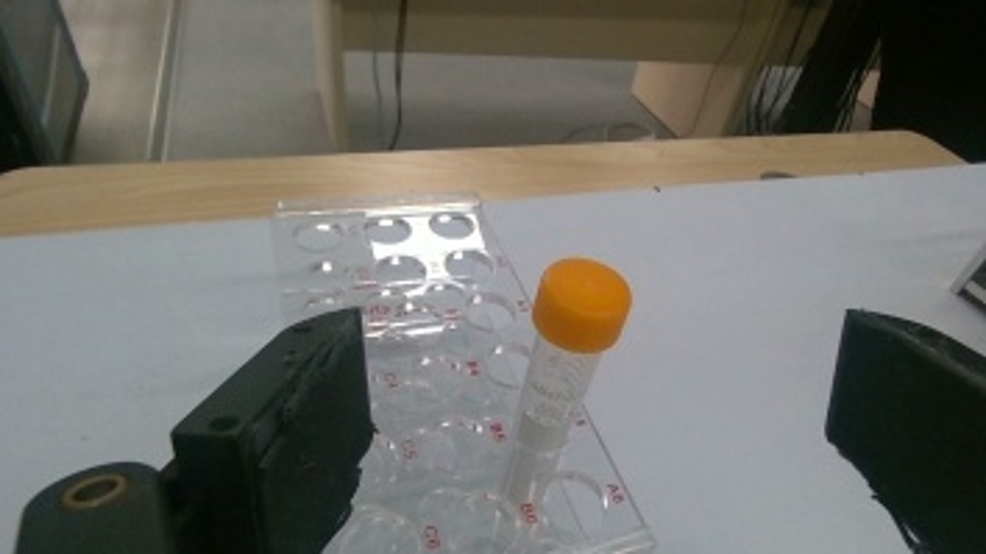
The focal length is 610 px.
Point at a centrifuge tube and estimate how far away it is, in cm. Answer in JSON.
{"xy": [583, 296], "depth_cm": 13.1}
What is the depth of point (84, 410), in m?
0.227
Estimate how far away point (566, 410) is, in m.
0.152
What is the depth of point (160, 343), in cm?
25.6
